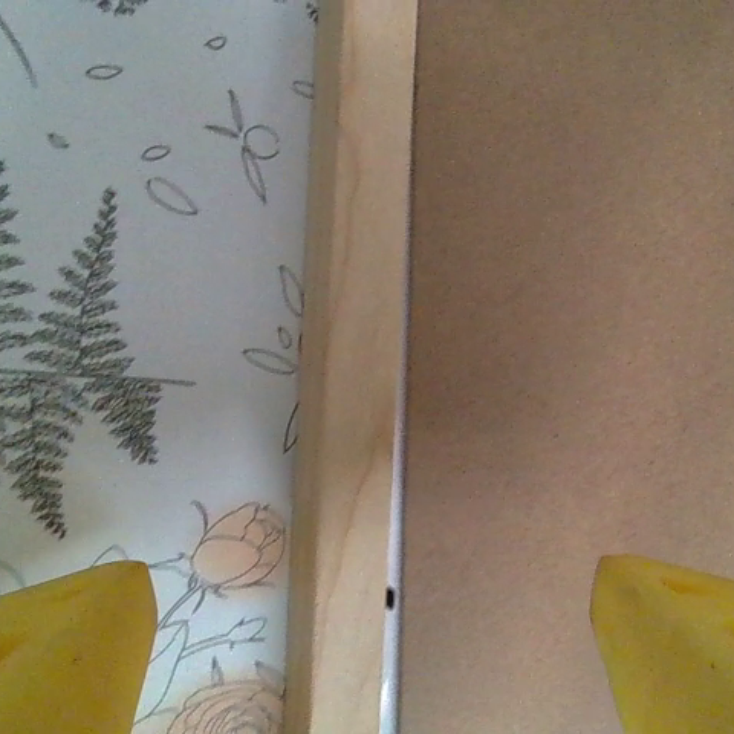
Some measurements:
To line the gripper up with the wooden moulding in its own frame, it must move 77 millimeters up.
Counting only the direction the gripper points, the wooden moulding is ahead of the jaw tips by 53 millimeters.
